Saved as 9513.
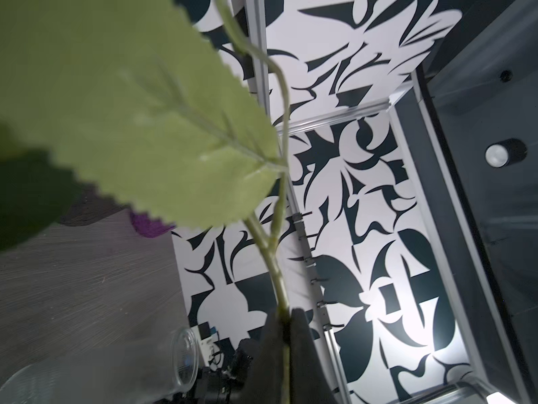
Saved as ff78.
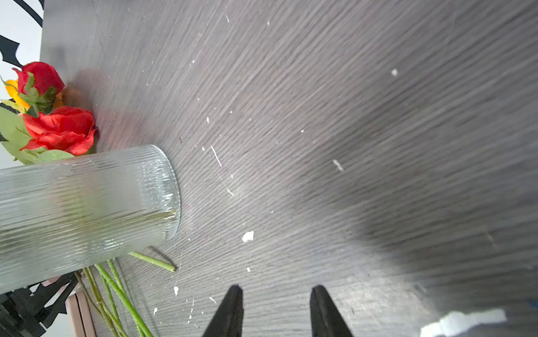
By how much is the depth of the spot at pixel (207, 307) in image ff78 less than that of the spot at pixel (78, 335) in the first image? 7.0 inches
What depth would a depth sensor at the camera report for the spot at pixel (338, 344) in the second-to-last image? ~32.5 inches
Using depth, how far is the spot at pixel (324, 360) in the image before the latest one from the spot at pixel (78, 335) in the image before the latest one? ~29.3 inches
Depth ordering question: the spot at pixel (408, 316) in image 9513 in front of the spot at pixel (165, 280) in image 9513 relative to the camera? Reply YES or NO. NO
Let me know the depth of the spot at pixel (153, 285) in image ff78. ~11.6 inches
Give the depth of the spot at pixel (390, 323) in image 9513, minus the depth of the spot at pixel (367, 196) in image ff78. 28.6 inches
